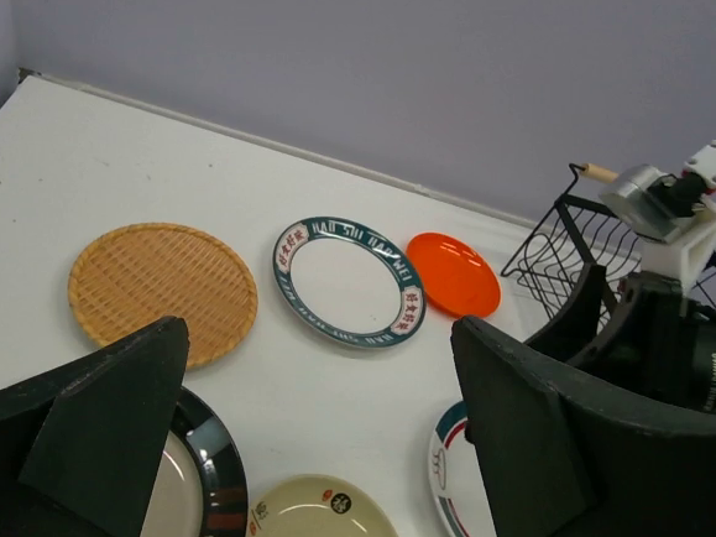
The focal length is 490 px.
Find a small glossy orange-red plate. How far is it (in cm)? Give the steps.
Pixel: (460, 281)
Endpoints: (414, 238), (490, 314)
Size in the image = sqrt((490 - 414)**2 + (314 - 238)**2) = 107 px
True size ~ 14.9 cm
Depth = focal length * true size / size in the image = 490 * 14.9 / 107 = 68.2 cm
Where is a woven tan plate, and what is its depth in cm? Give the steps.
Pixel: (144, 274)
Endpoints: (73, 268), (255, 315)
Size in the image = sqrt((255 - 73)**2 + (315 - 268)**2) = 188 px
True size ~ 17.4 cm
Depth = focal length * true size / size in the image = 490 * 17.4 / 188 = 45.4 cm
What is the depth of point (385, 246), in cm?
65.0
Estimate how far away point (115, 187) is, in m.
0.56
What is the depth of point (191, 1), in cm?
61.0
